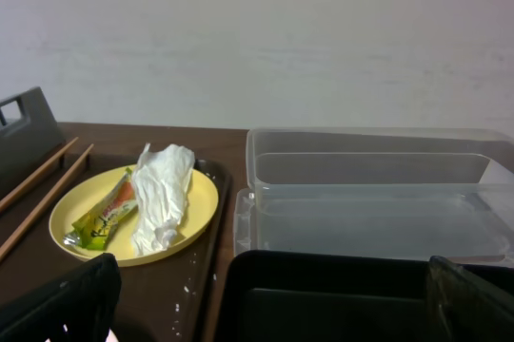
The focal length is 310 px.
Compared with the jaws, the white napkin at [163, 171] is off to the left.
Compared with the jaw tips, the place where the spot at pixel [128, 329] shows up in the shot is lower.
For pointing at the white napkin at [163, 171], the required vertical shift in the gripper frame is down.
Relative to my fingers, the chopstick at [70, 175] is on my left.
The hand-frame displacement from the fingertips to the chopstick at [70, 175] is 27.8 cm to the left, 11.5 cm down and 31.4 cm forward.
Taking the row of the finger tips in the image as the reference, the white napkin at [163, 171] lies above it.
